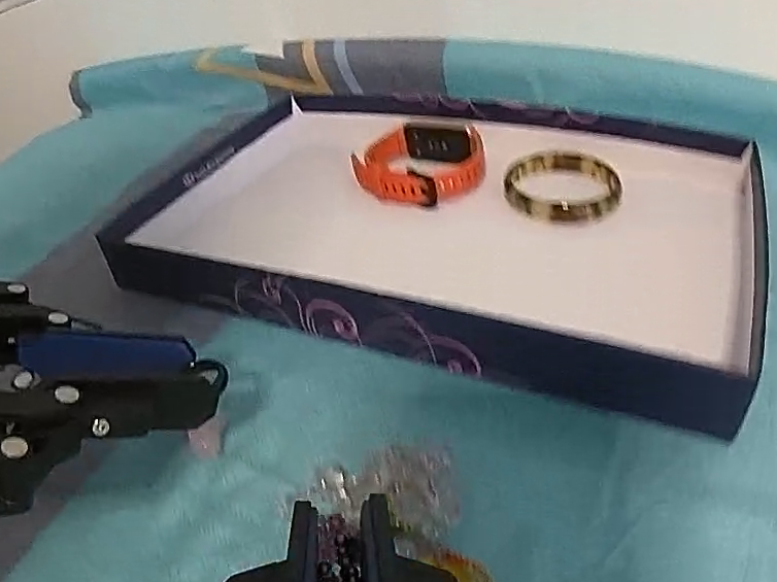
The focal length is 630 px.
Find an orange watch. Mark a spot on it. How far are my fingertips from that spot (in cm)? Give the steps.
Where the fingertips would meet: pixel (338, 537), depth ≈ 12.9 cm
Orange watch: pixel (429, 143), depth ≈ 34.3 cm
Forward = object depth − fingertip depth = 34.3 − 12.9 = 21.4 cm
Right of the fingertips ≈ 5.4 cm
Down from the fingertips ≈ -16.2 cm
Straight-line distance = √(forward² + right² + down²) = √(21.4² + 5.4² + (-16.2)²) = 27.4 cm
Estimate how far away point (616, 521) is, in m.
0.17
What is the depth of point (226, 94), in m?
0.52
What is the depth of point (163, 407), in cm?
18.6
